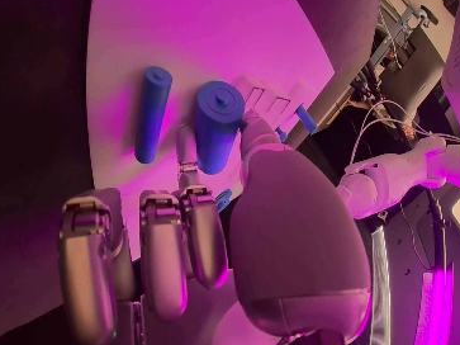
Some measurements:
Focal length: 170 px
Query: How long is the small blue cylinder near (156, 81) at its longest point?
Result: 4.8cm.
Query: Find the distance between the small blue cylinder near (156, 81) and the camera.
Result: 7.0cm.
